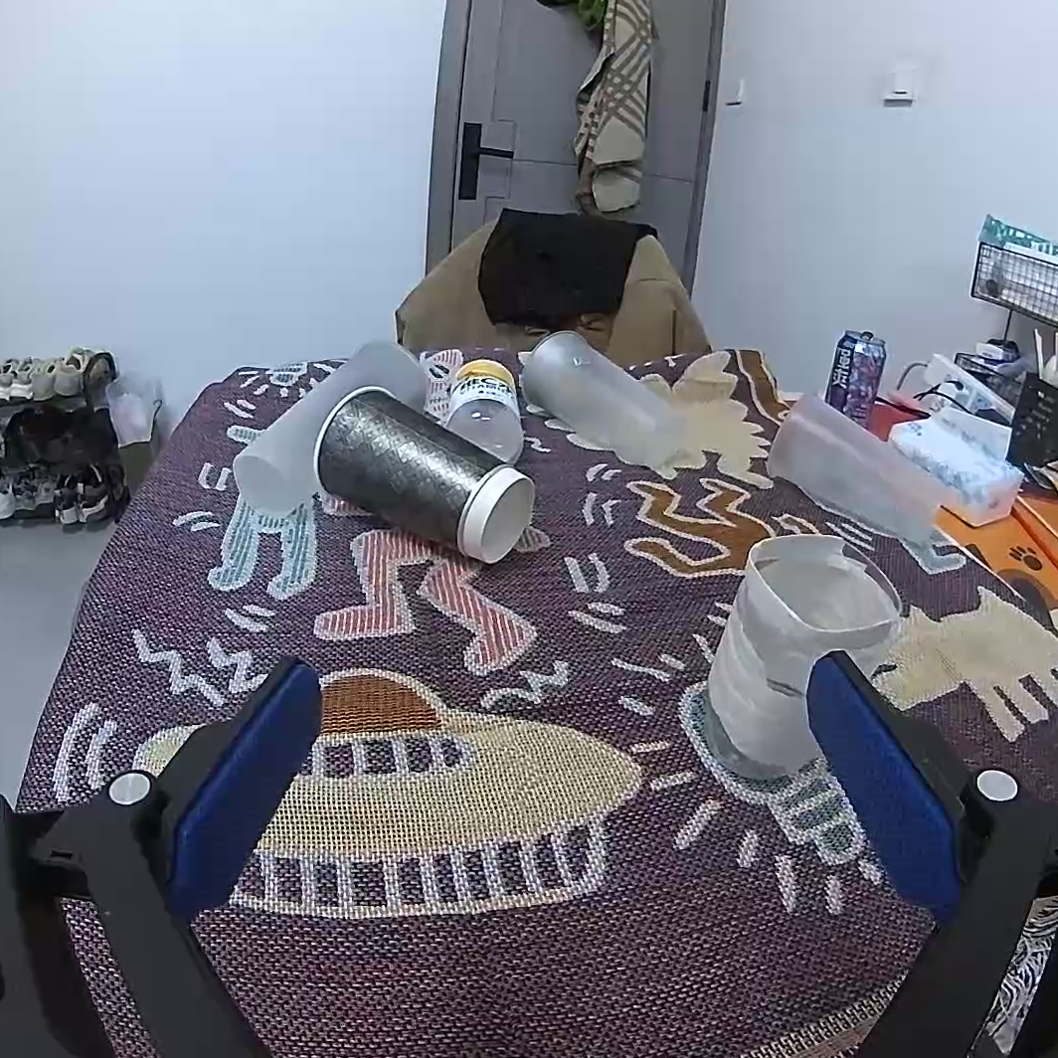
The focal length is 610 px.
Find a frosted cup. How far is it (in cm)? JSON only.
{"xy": [570, 379], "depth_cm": 56.7}
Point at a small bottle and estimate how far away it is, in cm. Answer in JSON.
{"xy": [487, 420], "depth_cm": 48.4}
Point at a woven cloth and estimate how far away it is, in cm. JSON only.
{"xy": [509, 881], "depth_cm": 20.7}
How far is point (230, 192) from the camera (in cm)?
142.8
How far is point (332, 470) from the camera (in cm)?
39.5
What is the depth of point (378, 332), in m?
1.787
